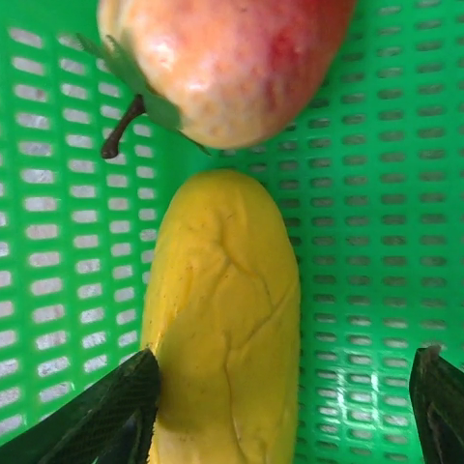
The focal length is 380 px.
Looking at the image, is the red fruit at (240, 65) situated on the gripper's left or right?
Looks like left.
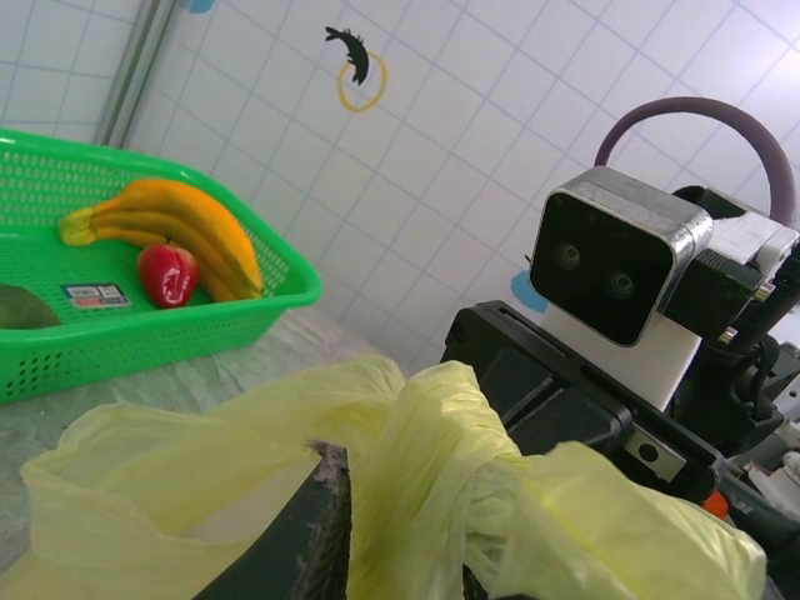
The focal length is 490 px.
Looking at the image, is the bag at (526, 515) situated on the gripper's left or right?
Looks like right.
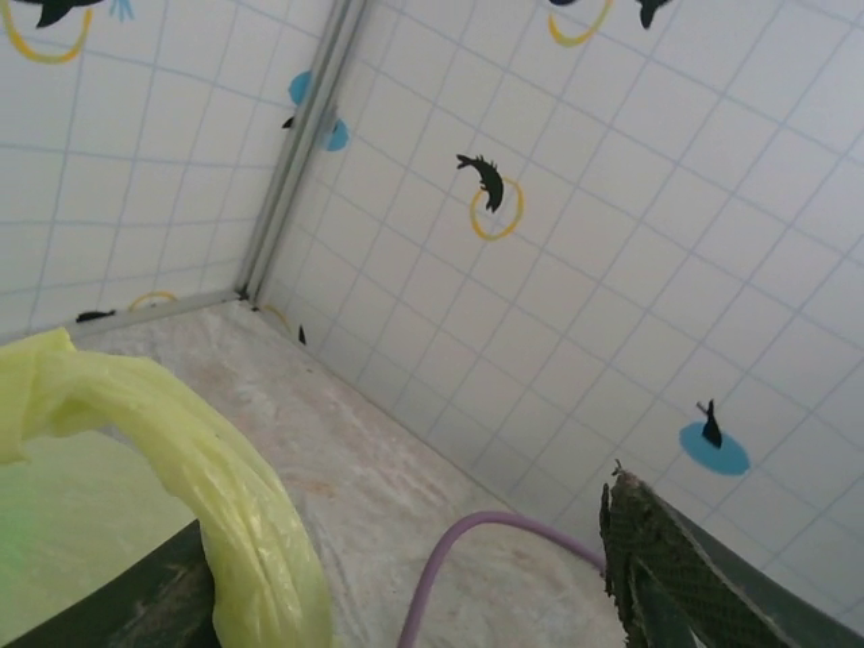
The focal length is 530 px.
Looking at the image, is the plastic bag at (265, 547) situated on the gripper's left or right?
Looks like left.
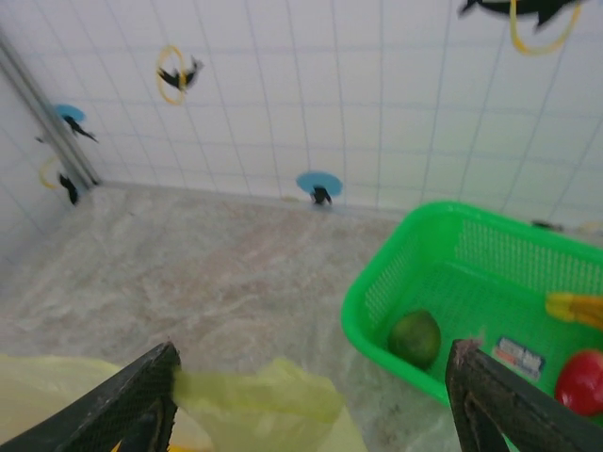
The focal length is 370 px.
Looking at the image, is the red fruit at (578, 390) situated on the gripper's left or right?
Looks like right.
